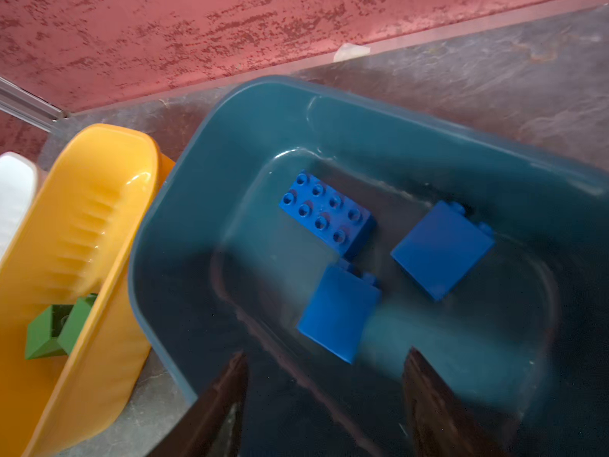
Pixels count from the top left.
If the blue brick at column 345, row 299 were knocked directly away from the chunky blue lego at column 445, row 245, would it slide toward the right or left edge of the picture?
left
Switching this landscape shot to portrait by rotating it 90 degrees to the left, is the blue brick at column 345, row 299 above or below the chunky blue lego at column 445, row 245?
below
